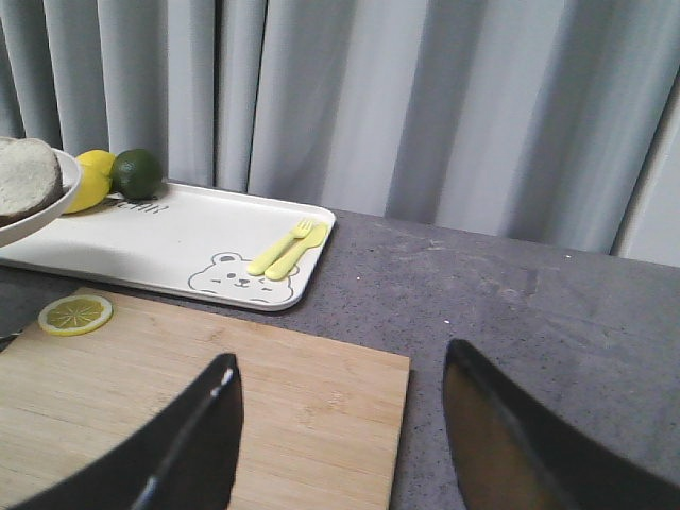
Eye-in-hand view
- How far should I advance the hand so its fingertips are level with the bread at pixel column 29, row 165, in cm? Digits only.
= 32.7
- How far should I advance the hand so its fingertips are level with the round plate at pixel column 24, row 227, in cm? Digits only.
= 27.6
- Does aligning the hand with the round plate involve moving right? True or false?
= false
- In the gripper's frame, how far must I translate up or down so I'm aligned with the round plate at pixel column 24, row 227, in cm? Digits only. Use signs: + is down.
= 5.8
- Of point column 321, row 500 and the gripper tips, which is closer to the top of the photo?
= the gripper tips
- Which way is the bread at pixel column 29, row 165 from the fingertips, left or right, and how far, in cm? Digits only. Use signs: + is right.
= -25.7
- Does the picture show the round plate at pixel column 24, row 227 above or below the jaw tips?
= above
